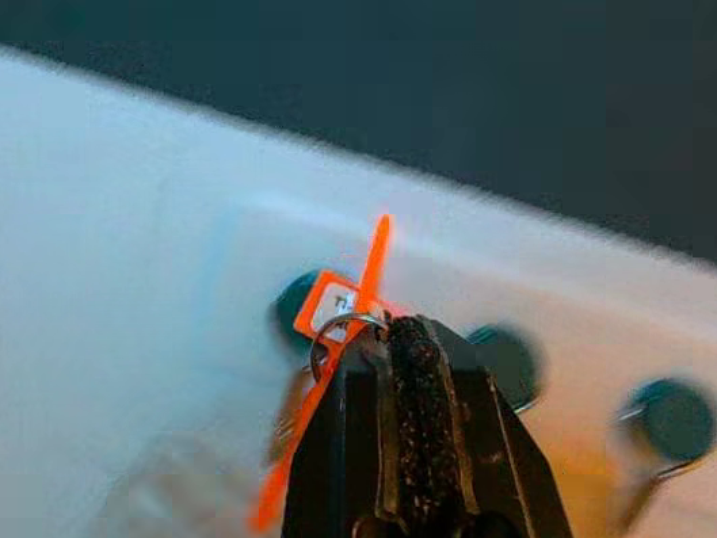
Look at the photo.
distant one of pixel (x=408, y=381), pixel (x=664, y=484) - pixel (x=664, y=484)
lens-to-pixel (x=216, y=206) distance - 5.6 inches
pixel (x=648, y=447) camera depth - 5.4 inches
